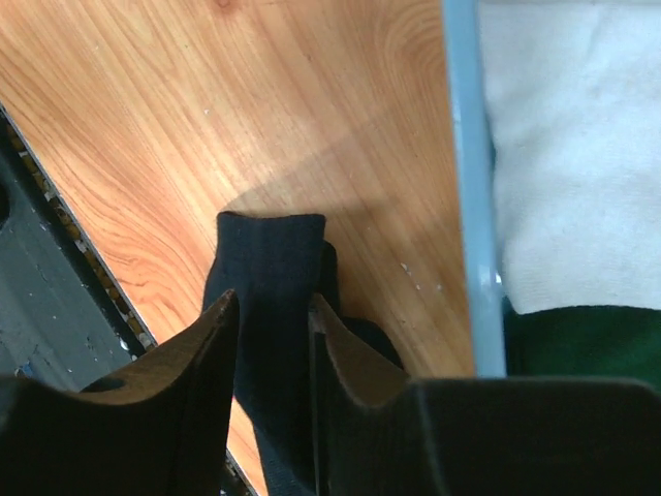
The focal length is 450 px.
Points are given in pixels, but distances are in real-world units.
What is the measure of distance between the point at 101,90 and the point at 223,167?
2.55 inches

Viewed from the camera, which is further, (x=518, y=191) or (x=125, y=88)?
(x=125, y=88)

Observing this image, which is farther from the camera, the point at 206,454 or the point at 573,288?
the point at 573,288

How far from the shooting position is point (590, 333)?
0.15 meters

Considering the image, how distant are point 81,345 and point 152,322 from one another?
45 mm

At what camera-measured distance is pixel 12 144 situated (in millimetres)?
197

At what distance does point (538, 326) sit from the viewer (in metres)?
0.15

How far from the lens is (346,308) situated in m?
0.18

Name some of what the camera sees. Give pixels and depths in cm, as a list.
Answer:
- blue basket (469, 155): 13.9 cm
- dark green sock (623, 350): 14.7 cm
- black sock (269, 248): 16.1 cm
- white sock (601, 155): 13.0 cm

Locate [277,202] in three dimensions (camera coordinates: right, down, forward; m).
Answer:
(-0.022, -0.019, 0.179)

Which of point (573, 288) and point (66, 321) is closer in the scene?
point (573, 288)

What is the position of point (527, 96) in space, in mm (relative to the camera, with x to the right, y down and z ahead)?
(57, -44, 133)

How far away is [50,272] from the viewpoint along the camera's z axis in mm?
207

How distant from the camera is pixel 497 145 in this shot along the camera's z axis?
13.9 cm

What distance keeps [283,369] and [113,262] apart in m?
0.11

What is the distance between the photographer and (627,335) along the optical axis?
14.6cm

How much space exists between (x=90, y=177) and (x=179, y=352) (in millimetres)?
139

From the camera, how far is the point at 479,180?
0.457 feet
